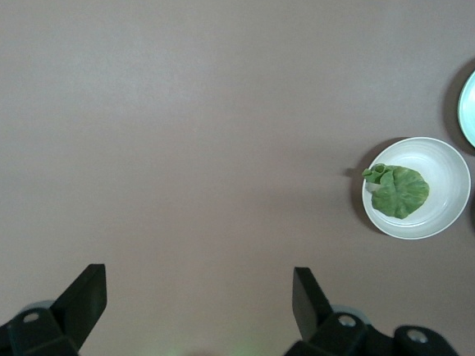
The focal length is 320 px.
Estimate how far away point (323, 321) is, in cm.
10.9
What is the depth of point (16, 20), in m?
0.596
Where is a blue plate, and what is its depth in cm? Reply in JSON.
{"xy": [468, 101], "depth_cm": 57.5}
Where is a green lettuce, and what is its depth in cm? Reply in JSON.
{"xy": [402, 192], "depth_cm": 60.8}
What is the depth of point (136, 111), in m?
0.615
